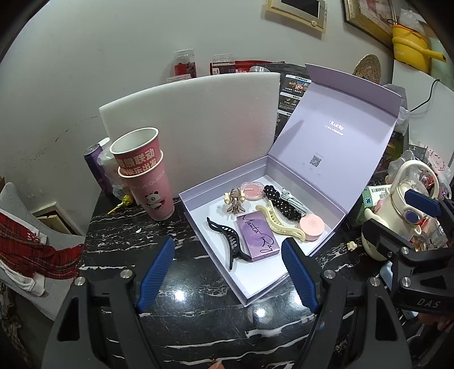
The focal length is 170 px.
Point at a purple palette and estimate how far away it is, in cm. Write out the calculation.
Location: (258, 237)
Endpoints: (244, 240), (271, 230)
Size in pixels = sqrt((271 - 244)**2 + (240 - 230)**2) = 29 px
Real size ~ 5.0 cm
Depth = focal length * real size / size in pixels = 170 * 5.0 / 29 = 29.3 cm
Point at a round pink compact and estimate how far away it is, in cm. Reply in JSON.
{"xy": [312, 224], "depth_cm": 28.7}
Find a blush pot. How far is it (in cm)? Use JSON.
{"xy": [251, 190], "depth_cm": 37.8}
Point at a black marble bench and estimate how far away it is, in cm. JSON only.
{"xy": [136, 236], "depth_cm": 32.3}
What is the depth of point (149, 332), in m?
0.186
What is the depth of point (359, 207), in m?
0.261
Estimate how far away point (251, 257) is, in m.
0.261
